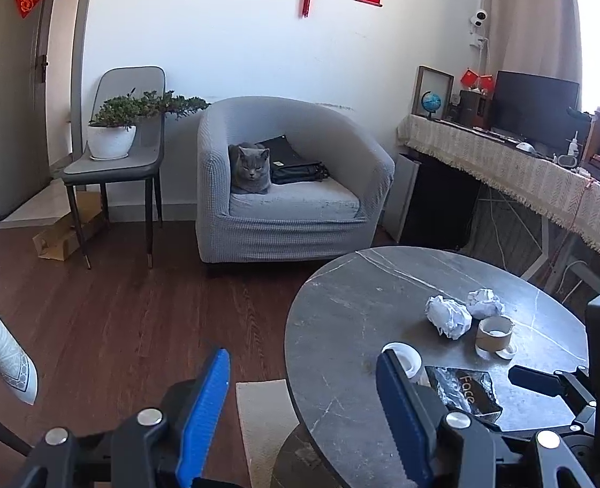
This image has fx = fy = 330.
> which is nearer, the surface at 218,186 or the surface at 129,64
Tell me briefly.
Should be the surface at 218,186.
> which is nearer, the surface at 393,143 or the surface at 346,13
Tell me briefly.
Should be the surface at 346,13.
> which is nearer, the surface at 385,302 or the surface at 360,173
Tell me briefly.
Should be the surface at 385,302.
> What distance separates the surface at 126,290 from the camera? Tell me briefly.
Around 113 centimeters.
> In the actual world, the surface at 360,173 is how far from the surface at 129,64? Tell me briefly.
About 122 centimeters, straight-line.
